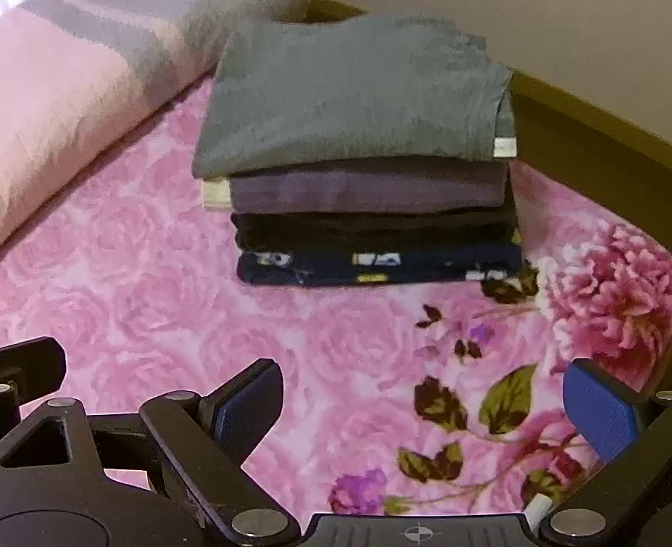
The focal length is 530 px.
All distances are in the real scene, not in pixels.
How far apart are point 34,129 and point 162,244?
32.6 centimetres

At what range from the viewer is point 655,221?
4.080ft

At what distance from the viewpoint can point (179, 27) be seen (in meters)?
0.867

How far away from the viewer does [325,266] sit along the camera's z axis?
24.17 inches

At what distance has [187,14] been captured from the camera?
878 millimetres

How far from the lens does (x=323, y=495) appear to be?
1.580 feet

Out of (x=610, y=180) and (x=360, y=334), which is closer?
(x=360, y=334)

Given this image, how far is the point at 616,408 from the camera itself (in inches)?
3.59

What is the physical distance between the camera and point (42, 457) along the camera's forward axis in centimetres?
7.9

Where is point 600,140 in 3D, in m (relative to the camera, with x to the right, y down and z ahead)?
(0.772, -0.391, 1.434)

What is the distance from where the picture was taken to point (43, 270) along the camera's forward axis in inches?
28.92

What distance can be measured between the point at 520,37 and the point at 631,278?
1.154m

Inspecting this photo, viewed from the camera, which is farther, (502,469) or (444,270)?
(444,270)

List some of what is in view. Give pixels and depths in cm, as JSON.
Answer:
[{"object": "pink rose bedspread", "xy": [145, 315], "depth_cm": 64.9}]

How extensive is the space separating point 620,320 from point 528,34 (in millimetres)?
1185

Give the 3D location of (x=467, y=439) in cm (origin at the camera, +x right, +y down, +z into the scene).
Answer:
(12.0, 15.7, 48.7)

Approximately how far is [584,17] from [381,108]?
1071mm
